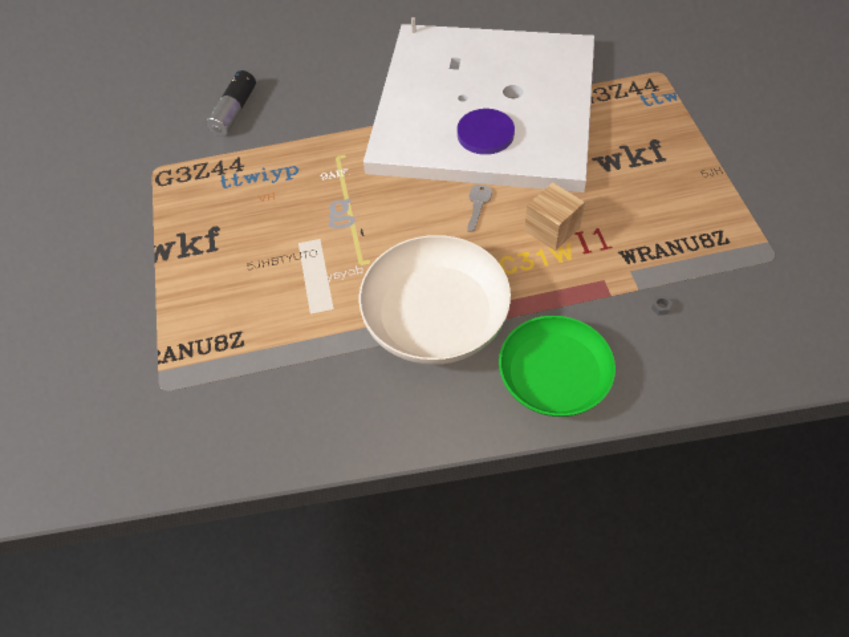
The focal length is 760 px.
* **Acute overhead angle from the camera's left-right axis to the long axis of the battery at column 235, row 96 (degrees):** 75
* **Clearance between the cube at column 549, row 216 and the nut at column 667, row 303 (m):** 0.087
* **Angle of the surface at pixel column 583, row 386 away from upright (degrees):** 90
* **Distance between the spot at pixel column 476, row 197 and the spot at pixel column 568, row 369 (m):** 0.181
